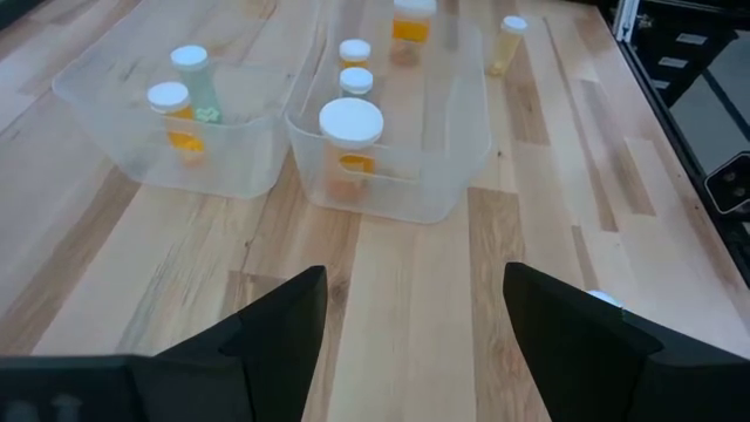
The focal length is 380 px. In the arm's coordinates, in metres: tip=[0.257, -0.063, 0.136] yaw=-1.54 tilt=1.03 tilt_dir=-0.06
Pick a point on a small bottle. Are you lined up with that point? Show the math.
Small bottle: pixel (191, 62)
Spot straight below the gripper: (360, 402)
Gap right in the image ≈ -0.145 m
Gap up in the image ≈ 0.223 m
Image right, in the arm's axes = (cos(yaw), sin(yaw)) = (cos(-1.54), sin(-1.54)) = (0.031, -1.000)
Image up, in the arm's axes = (-sin(yaw), cos(yaw)) = (1.000, 0.031)
Move = gap right × image right + gap up × image up = -0.145 × (0.031, -1.000) + 0.223 × (1.000, 0.031) = (0.219, 0.152) m
New position = tip + move = (0.257, -0.063) + (0.219, 0.152) = (0.476, 0.089) m
Distance to move = √(0.219² + 0.152²) = 0.267 m
Lined up (within 0.02 m)? 0.267 ≥ 0.02, so no
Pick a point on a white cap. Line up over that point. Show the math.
White cap: pixel (349, 117)
Spot straight below the gripper: (360, 402)
Gap right in the image ≈ -0.020 m
Gap up in the image ≈ 0.167 m
Image right, in the arm's axes = (cos(yaw), sin(yaw)) = (cos(-1.54), sin(-1.54)) = (0.031, -1.000)
Image up, in the arm's axes = (-sin(yaw), cos(yaw)) = (1.000, 0.031)
Move = gap right × image right + gap up × image up = -0.020 × (0.031, -1.000) + 0.167 × (1.000, 0.031) = (0.166, 0.025) m
New position = tip + move = (0.257, -0.063) + (0.166, 0.025) = (0.423, -0.038) m
Distance to move = √(0.166² + 0.025²) = 0.168 m
Lined up already (within 0.02 m)? 0.168 ≥ 0.02, so no
